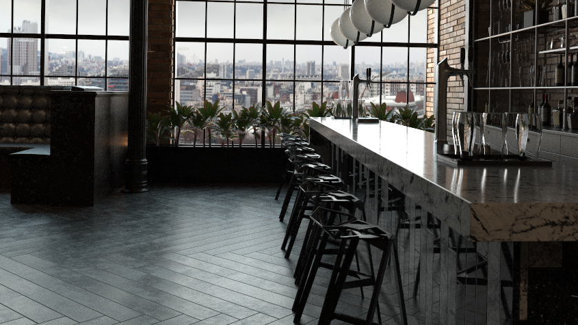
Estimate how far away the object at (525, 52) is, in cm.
640.0
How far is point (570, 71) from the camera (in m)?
5.315
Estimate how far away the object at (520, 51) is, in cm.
649.8
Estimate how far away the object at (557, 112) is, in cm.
547.6
